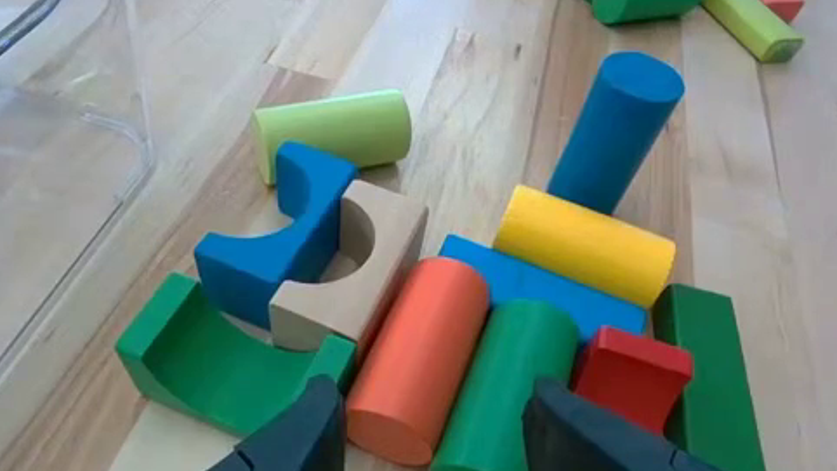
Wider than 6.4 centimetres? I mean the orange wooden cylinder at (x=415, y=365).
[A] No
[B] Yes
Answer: A
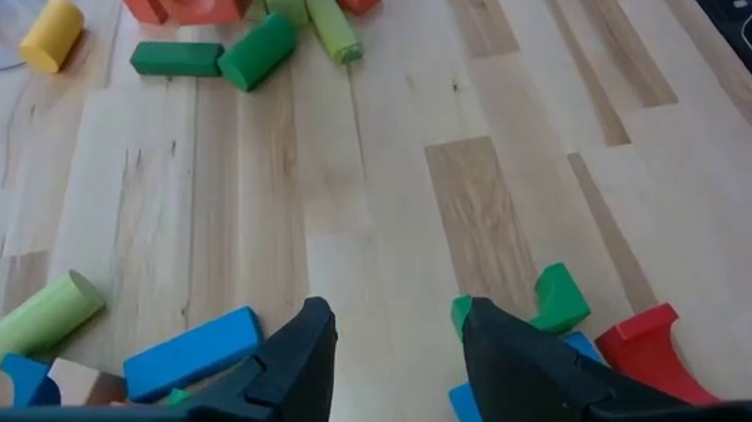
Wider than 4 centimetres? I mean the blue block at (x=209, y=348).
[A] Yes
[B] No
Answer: B
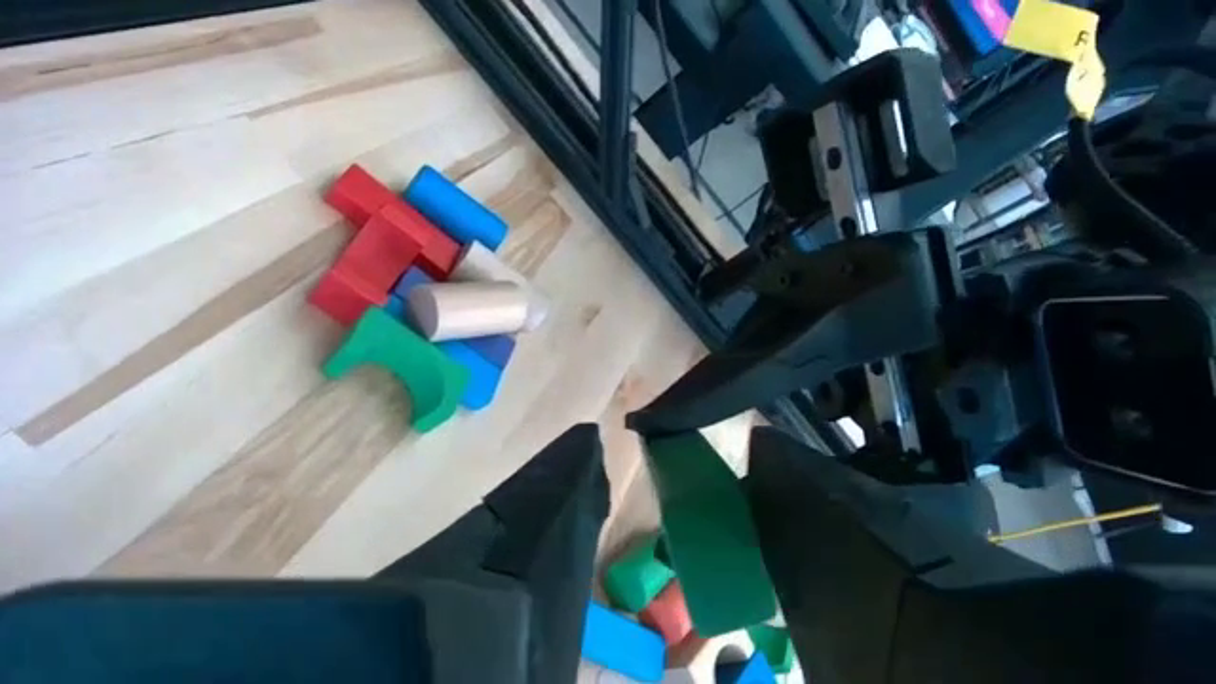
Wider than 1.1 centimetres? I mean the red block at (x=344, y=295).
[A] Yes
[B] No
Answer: A
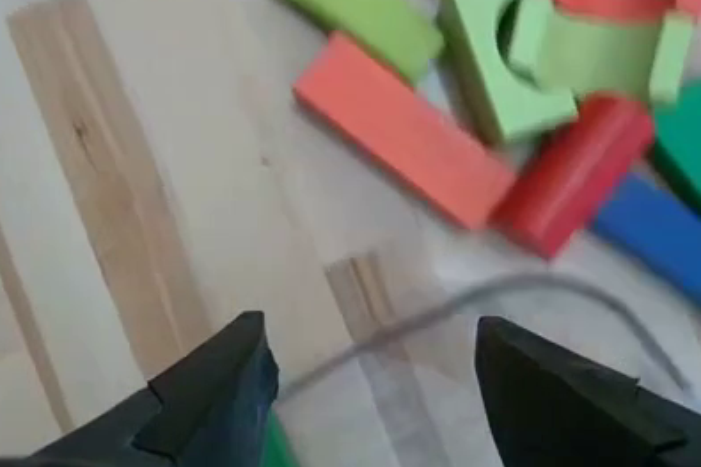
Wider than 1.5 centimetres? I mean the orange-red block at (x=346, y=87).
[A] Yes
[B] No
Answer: A
